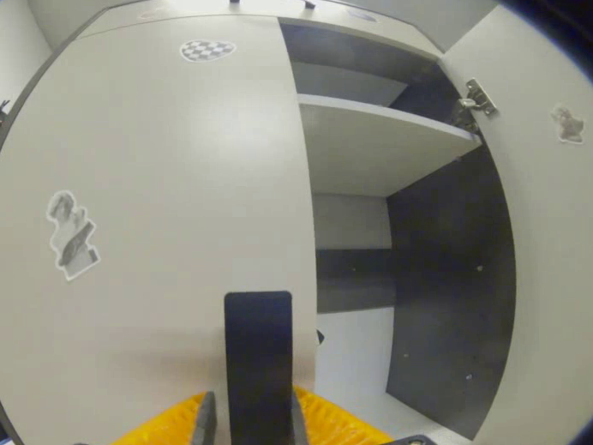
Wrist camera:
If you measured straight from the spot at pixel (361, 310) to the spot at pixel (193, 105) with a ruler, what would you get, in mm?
345
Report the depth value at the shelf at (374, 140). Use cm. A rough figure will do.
21
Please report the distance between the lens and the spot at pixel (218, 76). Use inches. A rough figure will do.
7
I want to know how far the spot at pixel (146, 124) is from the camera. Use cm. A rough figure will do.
16
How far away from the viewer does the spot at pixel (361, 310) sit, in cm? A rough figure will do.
36
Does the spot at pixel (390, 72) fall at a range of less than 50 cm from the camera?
Yes
